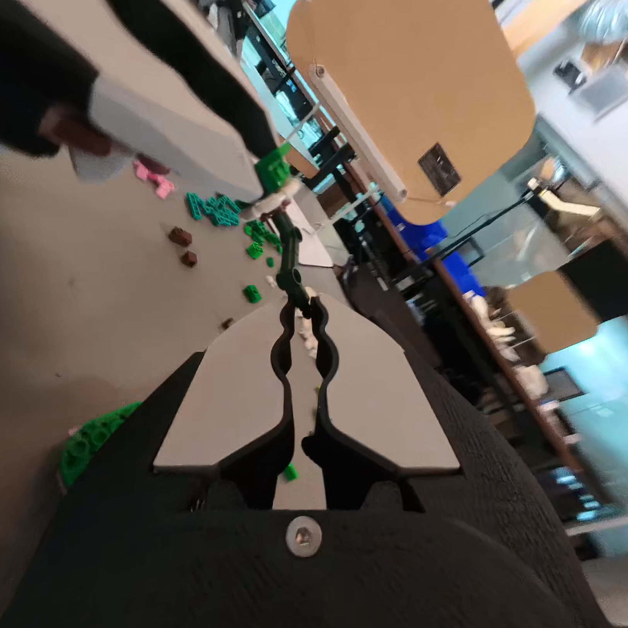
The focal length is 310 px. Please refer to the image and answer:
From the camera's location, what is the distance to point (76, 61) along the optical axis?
77 millimetres

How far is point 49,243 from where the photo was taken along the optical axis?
0.562 ft

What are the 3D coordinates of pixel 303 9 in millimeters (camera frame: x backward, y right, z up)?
(-386, -13, 368)

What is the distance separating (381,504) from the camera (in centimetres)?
5.7

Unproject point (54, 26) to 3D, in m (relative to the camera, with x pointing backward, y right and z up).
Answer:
(-0.076, -0.063, 0.070)

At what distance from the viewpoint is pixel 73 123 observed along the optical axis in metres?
0.10

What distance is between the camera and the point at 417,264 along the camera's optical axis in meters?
1.71

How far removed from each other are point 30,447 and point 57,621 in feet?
0.36

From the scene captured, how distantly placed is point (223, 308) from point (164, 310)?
0.06 m

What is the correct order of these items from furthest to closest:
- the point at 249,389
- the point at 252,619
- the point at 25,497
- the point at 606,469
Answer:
the point at 606,469 → the point at 25,497 → the point at 249,389 → the point at 252,619

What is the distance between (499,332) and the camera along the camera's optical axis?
168.3 cm

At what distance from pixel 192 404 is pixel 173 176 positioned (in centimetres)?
30.9

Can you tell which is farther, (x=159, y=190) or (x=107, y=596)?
(x=159, y=190)

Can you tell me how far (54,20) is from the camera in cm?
7.6

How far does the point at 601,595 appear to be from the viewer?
3.29 metres

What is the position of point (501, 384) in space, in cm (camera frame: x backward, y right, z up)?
(-157.7, 93.3, -35.4)

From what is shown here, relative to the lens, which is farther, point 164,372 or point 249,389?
point 164,372

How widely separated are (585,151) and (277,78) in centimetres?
303.4

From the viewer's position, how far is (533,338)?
4.892 feet

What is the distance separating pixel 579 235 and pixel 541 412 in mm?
2848

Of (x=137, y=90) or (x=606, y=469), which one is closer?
(x=137, y=90)

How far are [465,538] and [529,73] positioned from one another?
4.71 m

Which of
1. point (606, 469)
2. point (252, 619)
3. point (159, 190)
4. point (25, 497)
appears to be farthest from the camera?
point (606, 469)
